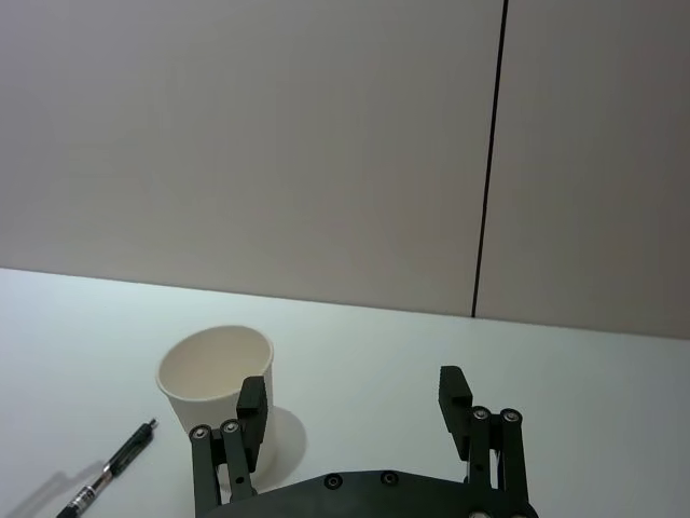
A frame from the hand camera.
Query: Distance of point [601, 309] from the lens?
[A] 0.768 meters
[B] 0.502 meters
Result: B
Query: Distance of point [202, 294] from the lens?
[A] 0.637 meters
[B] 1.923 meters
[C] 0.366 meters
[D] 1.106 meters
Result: A
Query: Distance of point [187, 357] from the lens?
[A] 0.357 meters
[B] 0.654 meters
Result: A
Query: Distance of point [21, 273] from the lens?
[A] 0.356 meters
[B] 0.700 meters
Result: B
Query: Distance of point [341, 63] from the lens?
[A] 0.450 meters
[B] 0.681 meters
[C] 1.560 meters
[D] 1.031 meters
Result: A
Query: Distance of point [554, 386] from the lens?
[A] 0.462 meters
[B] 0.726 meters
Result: A
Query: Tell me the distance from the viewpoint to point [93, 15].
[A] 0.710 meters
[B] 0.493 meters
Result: B
